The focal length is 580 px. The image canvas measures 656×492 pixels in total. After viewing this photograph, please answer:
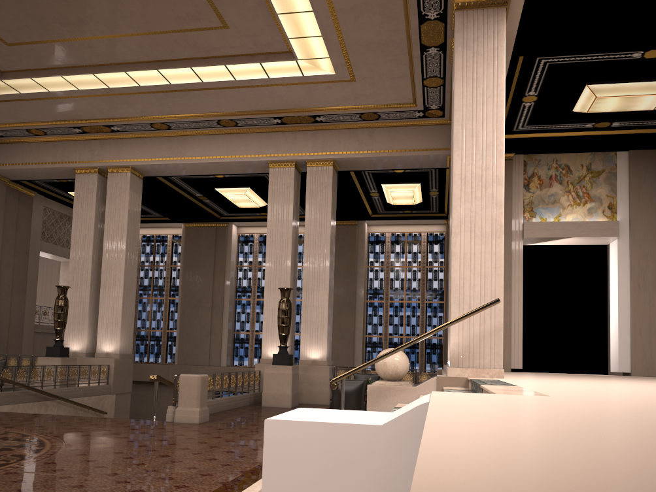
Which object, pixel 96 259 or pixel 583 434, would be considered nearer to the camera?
pixel 583 434

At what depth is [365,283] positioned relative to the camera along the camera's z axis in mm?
22094

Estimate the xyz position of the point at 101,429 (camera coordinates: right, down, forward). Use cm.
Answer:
(-336, 271, 829)

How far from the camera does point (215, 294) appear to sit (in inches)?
887

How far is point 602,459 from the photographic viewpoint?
1.23m

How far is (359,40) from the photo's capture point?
11.7m

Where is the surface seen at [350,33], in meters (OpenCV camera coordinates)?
(0.43, -4.00, 11.45)

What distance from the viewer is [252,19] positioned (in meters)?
11.3

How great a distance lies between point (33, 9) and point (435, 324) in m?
15.6

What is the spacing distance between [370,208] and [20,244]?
11.7 m

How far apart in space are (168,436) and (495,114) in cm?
641

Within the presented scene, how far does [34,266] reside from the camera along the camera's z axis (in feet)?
63.5

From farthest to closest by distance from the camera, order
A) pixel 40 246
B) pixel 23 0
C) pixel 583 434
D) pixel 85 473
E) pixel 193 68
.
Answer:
pixel 40 246
pixel 193 68
pixel 23 0
pixel 85 473
pixel 583 434

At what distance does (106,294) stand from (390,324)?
33.9ft

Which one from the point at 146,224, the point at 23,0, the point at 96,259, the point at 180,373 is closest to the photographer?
the point at 23,0

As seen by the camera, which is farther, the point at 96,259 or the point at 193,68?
the point at 96,259

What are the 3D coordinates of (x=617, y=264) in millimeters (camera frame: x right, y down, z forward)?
(6865, 440, 13680)

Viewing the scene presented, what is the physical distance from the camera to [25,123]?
16.2 m

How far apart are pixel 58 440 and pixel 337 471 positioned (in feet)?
18.5

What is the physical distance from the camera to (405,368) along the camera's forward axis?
8.05m

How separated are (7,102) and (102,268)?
15.5 feet

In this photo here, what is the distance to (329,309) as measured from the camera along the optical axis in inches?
590

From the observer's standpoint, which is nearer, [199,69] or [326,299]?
[199,69]
